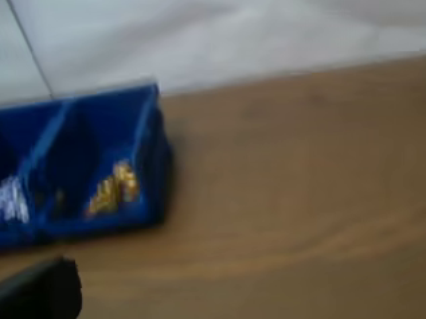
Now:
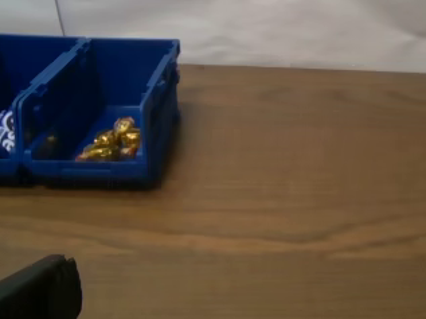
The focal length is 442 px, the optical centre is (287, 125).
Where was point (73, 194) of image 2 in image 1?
[89, 245]
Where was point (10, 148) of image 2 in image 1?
[25, 219]
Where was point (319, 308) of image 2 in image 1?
[320, 309]
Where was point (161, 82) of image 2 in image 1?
[147, 132]
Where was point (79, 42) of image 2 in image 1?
[65, 104]
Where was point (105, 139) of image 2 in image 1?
[108, 190]
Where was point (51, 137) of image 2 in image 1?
[59, 195]
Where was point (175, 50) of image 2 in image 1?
[154, 95]
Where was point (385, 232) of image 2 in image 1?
[370, 227]
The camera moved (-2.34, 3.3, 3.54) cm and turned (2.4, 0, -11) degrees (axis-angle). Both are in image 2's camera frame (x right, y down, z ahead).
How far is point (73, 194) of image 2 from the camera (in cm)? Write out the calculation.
Match in image 1: (89, 245)
Lens distortion: small
Without the rotation = (89, 245) rotated by (-2.4, 0, 11) degrees = (66, 224)
Parallax in y = 224 - 194 = 30 px
Pixels from centre = 224 - 125 = 99 px
Depth = (focal length * move down - pixels from centre * move ahead) / parallax = (442 * 3.3 - 99 * 3.54) / 30 = (1458.6 - 350.46) / 30 = 1108.14 / 30 = 36.9 cm
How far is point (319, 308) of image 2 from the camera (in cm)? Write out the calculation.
Match in image 1: (320, 309)
Lens distortion: small
Without the rotation = (320, 309) rotated by (-2.4, 0, 11) degrees = (282, 334)
Parallax in x = 282 - 319 = -37 px
Pixels from centre = 282 - 287 = -5 px
Depth = (focal length * move right - pixels from centre * move ahead) / parallax = (442 * (-2.34) - (-5) * 3.54) / (-37) = (-1034.28 - (-17.7)) / (-37) = -1016.58 / (-37) = 27.5 cm
